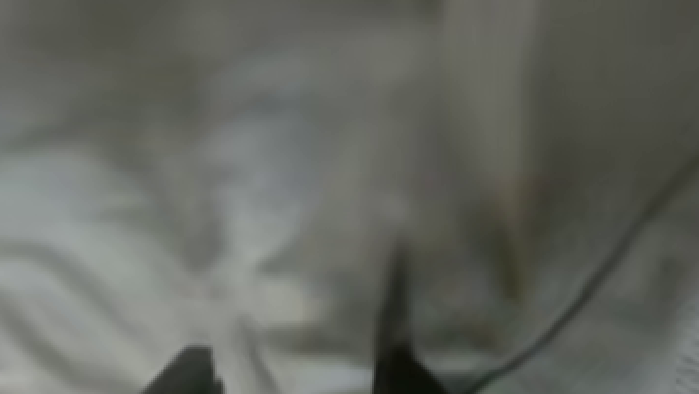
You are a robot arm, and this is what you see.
the surface at (322, 222) camera range - 10.5 cm
measured depth of the surface at (533, 38) - 8.3 cm
the surface at (617, 81) depth from viewpoint - 8.5 cm
farther object (the surface at (435, 349) | the surface at (535, 147)) - the surface at (435, 349)
the surface at (566, 302) depth from viewpoint - 10.7 cm
depth at the surface at (67, 48) - 9.4 cm
the surface at (533, 38) to the surface at (617, 81) dist - 1.2 cm
